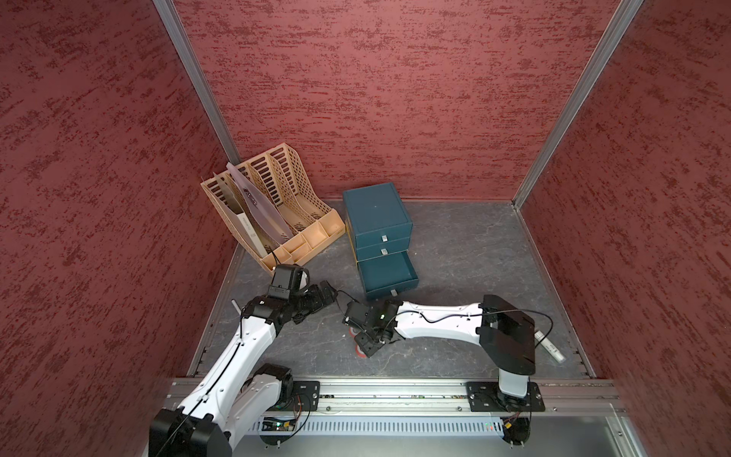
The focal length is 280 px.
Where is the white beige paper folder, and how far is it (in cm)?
(252, 230), 83.1 cm
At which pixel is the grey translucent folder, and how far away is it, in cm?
(279, 229), 113.2 cm
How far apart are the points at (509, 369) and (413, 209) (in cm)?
80.6
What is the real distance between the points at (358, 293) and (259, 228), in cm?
39.3
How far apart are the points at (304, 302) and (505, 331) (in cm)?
45.8
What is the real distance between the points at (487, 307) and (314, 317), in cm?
59.6
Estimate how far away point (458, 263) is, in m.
1.040
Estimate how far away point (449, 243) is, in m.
1.095
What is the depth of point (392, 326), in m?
0.570
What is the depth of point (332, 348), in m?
0.843
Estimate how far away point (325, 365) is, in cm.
81.0
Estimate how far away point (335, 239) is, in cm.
108.0
